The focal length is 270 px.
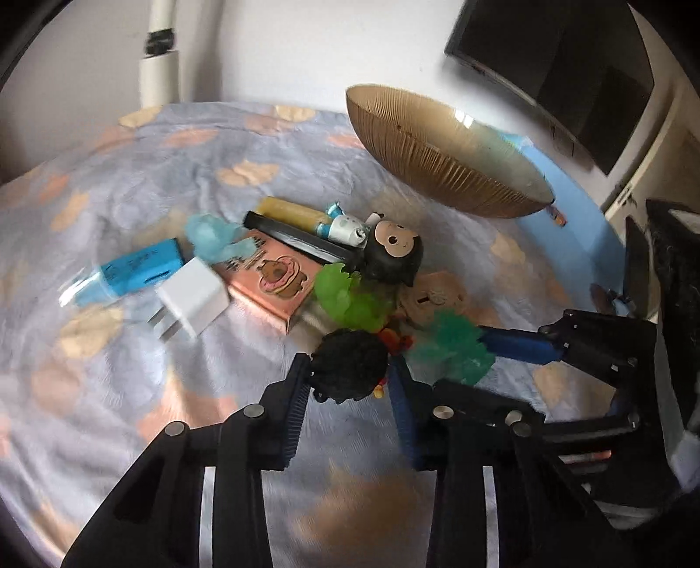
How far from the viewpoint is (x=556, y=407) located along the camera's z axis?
0.15 meters

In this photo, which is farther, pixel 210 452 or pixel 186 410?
pixel 186 410

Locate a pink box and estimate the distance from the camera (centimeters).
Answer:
(271, 280), 13.4 centimeters

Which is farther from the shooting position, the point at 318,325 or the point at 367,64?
the point at 367,64

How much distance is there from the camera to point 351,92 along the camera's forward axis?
9.14 inches

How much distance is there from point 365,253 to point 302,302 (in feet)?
0.16

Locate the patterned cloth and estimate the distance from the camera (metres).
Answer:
(131, 184), 0.157 metres

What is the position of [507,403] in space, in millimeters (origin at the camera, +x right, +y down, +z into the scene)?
(68, 47, 92)

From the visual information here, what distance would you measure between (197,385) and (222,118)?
26.6cm

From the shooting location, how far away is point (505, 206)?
7.49 inches

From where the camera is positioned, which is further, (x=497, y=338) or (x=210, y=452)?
(x=497, y=338)

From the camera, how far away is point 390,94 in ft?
0.96

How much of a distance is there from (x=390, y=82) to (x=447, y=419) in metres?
0.44

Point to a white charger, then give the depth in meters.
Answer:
(193, 302), 0.111 meters

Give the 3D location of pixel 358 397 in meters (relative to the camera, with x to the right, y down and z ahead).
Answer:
(0.005, 0.047, 0.114)

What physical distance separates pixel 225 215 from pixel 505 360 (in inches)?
8.97

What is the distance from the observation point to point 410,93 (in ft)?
0.99

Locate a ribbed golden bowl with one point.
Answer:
(438,149)

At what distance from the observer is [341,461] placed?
10.9cm

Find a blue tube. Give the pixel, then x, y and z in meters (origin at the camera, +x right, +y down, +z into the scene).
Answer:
(136,271), at (-0.123, -0.012, 0.121)

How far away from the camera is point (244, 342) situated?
13.1 cm

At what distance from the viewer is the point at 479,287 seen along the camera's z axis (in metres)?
0.20
